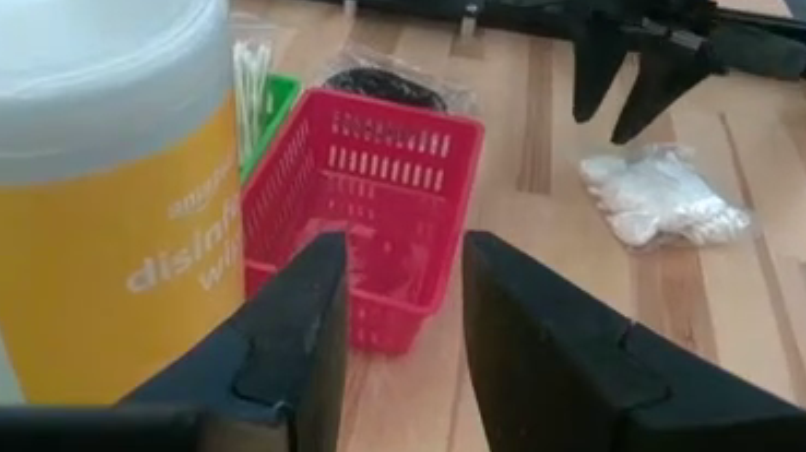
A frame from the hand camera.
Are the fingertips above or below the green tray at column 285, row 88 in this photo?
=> In the photo, the fingertips are below the green tray at column 285, row 88.
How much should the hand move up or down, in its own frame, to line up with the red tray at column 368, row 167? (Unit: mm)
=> The up/down move of the end effector in its own frame that lines it up with the red tray at column 368, row 167 is 120 mm down.
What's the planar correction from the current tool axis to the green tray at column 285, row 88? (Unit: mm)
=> It's 53 mm left and 70 mm down in the gripper's frame.
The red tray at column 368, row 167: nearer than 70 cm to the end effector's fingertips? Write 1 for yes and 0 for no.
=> 1
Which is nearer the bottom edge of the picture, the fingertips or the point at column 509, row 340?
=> The point at column 509, row 340 is nearer the bottom of the picture than the fingertips.
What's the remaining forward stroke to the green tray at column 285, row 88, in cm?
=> Something like 34 cm.
